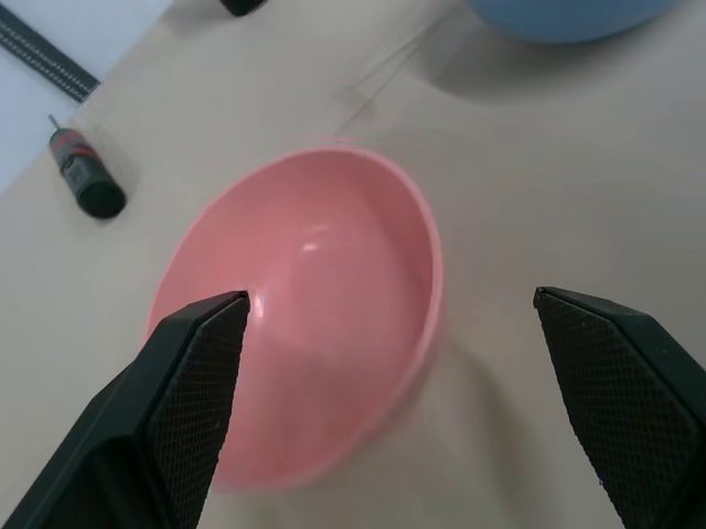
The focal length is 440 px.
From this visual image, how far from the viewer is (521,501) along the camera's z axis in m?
0.15

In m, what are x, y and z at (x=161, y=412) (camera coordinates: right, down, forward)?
(-0.027, 0.020, 0.060)

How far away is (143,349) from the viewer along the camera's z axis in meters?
0.07

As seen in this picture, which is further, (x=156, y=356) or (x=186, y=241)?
(x=186, y=241)

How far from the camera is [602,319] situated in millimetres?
76

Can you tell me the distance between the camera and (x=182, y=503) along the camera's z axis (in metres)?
0.06

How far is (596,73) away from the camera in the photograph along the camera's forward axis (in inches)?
8.51

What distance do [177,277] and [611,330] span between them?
0.652ft

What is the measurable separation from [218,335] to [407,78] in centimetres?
26.5

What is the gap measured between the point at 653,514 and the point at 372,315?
0.14 m

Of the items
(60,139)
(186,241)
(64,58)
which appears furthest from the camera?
(64,58)

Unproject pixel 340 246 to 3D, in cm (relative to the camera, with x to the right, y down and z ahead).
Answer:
(-0.7, -1.1, 22.7)

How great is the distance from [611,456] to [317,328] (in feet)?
0.51

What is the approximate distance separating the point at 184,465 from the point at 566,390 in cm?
7.4

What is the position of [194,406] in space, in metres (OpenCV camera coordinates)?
(-0.025, 0.022, 0.068)

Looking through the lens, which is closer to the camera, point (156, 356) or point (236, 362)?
point (156, 356)

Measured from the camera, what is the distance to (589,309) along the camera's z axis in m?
0.08

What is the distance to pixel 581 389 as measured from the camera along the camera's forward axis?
8.3 centimetres

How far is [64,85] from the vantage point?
733 mm

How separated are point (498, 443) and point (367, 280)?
9.1cm

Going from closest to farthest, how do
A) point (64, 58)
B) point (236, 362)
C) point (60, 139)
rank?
point (236, 362), point (60, 139), point (64, 58)

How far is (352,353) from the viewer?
19.8 cm

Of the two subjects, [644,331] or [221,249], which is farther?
[221,249]
